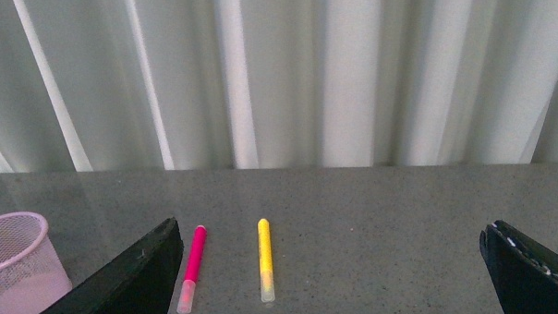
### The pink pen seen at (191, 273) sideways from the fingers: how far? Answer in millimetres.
Approximately 135 millimetres to the left.

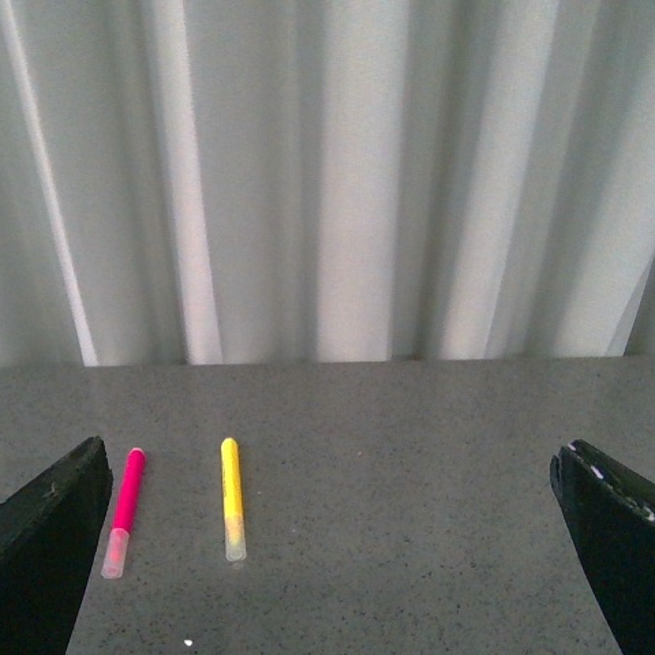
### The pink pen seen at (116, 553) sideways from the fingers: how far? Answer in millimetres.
Approximately 134 millimetres to the left.

